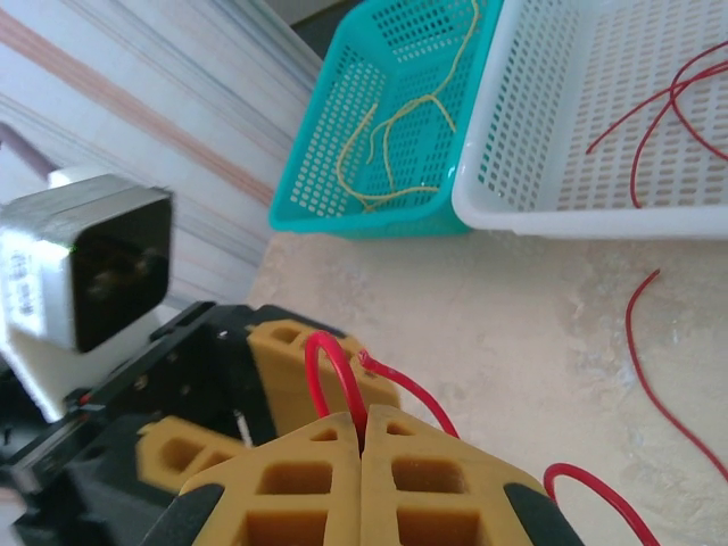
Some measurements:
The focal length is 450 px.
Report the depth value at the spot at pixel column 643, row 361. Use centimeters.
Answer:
33.1 centimeters
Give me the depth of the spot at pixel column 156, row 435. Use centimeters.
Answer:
12.5 centimeters
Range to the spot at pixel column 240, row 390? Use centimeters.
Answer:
18.8 centimeters
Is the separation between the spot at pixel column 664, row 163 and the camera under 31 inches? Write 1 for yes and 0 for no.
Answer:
1
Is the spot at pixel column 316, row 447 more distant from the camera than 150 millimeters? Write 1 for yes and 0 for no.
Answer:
0
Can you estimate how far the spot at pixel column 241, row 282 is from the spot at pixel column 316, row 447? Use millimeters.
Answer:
731 millimeters
